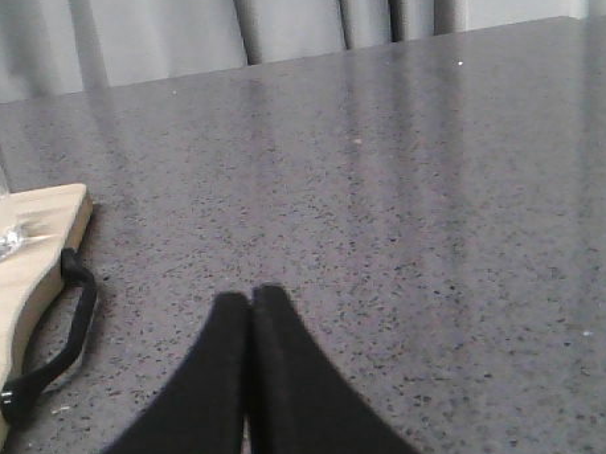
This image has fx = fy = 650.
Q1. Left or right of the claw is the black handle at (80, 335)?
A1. left

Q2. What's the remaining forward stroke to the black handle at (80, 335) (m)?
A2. 0.130 m

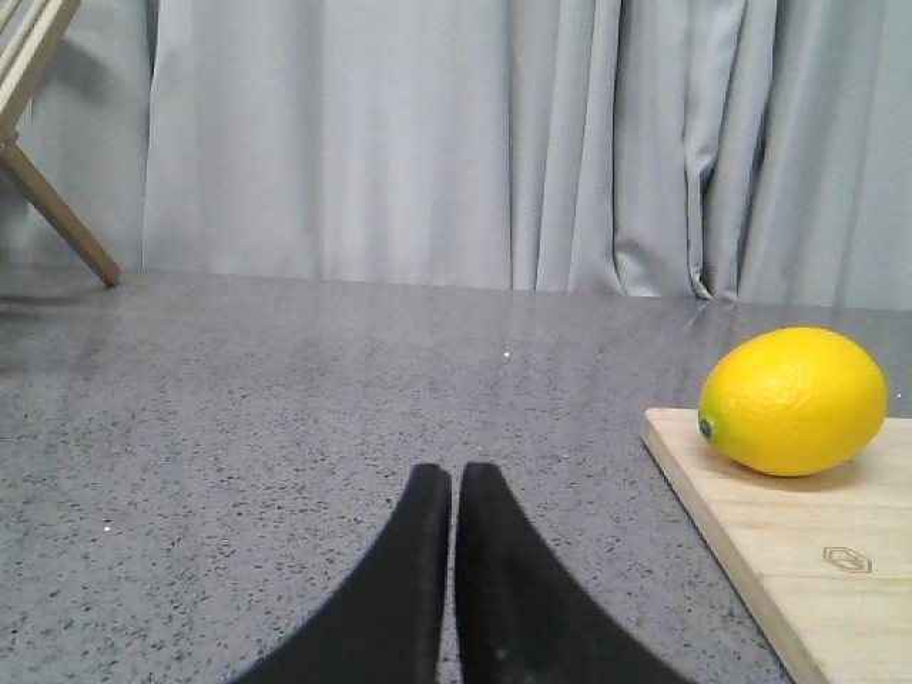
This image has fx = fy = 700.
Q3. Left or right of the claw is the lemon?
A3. right

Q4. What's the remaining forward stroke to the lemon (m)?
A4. 0.172 m

